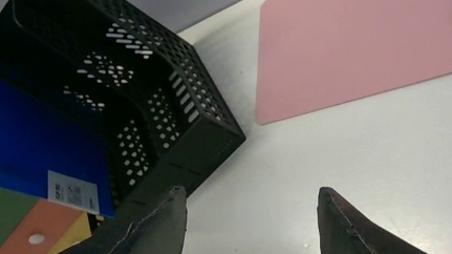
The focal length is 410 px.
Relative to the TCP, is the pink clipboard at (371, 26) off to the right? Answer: Yes
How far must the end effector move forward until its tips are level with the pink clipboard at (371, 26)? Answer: About 0.366 m
